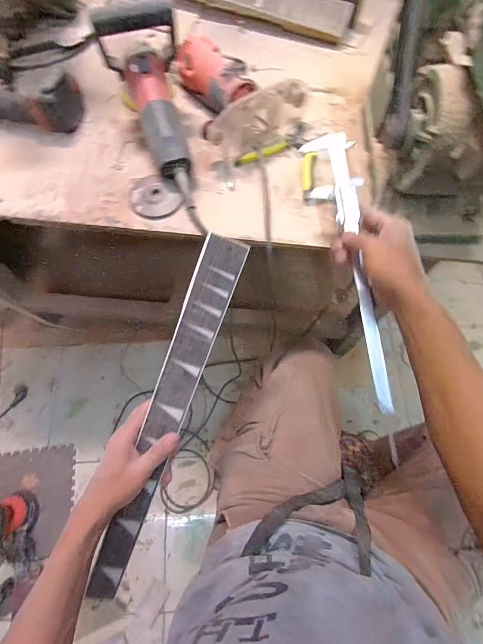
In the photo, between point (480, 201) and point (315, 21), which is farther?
point (315, 21)

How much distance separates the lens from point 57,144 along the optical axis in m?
0.59

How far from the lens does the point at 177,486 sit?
101.9 cm

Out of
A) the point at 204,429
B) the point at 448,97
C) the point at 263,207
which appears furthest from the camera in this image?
the point at 204,429

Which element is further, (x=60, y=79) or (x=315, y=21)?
(x=315, y=21)

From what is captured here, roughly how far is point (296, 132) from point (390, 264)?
0.35 meters

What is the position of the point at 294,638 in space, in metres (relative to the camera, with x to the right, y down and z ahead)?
(0.038, 0.225, 0.232)

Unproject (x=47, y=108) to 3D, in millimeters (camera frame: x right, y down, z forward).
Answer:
(-320, -352, 537)

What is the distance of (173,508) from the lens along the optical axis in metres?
0.99

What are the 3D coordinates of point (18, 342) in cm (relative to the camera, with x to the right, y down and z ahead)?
(-80.1, 7.4, 116.7)

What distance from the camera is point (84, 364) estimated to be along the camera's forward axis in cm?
113.2

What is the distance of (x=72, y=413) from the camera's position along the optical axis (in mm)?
1093

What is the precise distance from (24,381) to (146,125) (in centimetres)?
101.2

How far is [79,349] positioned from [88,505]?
34.50 inches

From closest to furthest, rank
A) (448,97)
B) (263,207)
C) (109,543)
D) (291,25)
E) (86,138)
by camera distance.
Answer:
(448,97) < (109,543) < (263,207) < (86,138) < (291,25)

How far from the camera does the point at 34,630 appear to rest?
0.31 meters

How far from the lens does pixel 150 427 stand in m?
0.43

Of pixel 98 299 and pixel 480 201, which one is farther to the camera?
pixel 98 299

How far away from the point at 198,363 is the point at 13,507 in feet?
3.00

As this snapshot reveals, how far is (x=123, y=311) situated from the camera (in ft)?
3.79

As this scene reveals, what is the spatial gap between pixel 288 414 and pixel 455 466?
267 millimetres

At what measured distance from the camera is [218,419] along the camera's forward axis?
108.7cm

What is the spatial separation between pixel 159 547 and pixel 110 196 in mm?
972
